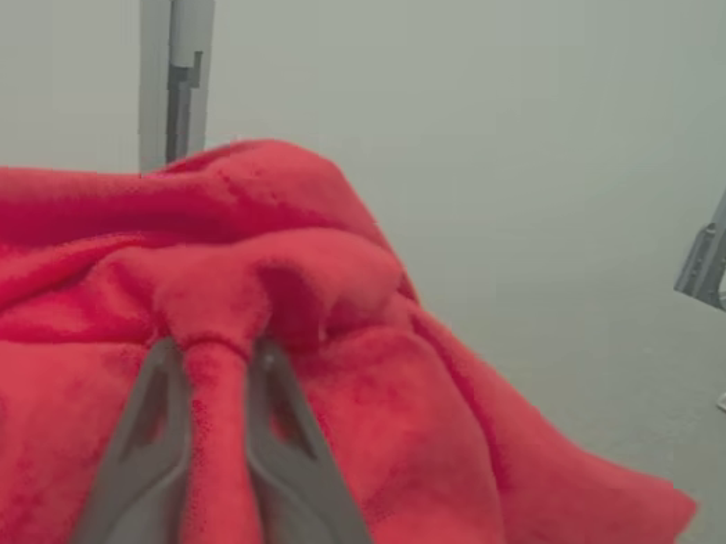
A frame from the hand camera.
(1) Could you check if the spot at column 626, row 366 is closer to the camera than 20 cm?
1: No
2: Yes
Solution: 1
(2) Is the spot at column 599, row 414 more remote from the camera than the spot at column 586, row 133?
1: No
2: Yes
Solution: 1
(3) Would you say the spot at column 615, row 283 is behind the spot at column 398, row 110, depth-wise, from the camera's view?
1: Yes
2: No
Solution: 2
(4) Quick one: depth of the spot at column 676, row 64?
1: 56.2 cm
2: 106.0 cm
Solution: 2
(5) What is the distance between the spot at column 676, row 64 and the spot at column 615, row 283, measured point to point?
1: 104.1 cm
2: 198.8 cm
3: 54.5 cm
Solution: 3
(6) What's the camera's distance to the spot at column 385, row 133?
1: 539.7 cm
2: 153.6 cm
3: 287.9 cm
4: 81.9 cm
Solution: 4
